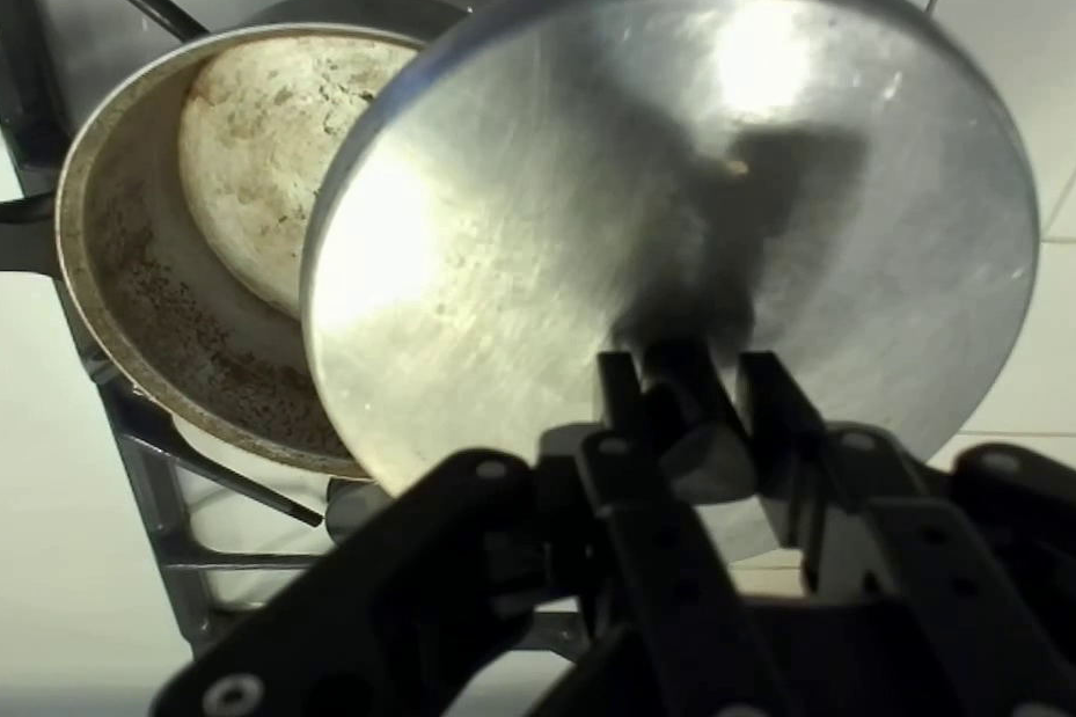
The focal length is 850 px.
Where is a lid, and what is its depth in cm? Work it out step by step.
Pixel: (533, 264)
Edge pixels: (309, 237), (1035, 189)
Apparent size = sqrt((1035 - 309)^2 + (237 - 189)^2) = 728 px
Physical size ≈ 13.4 cm
Depth = focal length * physical size / apparent size = 850 * 13.4 / 728 = 15.6 cm
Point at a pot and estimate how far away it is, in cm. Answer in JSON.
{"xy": [161, 335], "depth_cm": 26.9}
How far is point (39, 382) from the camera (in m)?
0.38
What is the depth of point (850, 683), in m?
0.09
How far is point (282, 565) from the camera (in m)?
0.43
